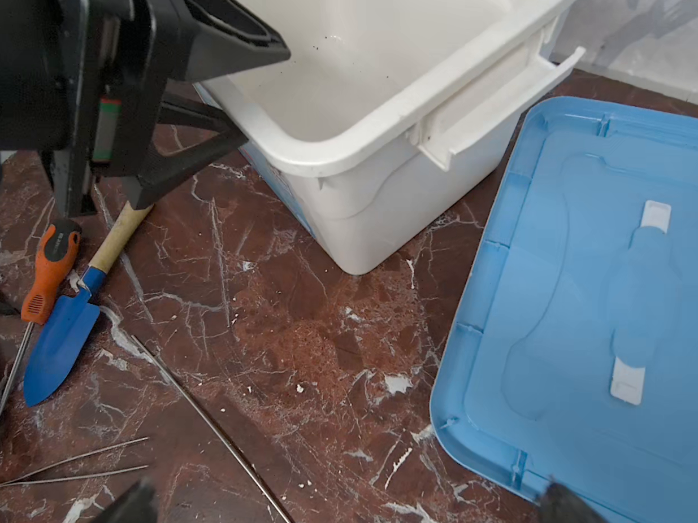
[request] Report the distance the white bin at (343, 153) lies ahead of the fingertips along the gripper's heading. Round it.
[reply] 5 inches.
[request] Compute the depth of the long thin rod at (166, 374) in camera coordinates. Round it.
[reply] Close to 13 inches.
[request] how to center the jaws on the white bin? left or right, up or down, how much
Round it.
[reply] Roughly 0 inches right and 2 inches up.
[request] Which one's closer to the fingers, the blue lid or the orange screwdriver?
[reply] closer: the blue lid
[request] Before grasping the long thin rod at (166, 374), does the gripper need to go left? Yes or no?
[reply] yes
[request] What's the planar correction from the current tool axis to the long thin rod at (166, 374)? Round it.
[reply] Go 6 inches left and 5 inches down.
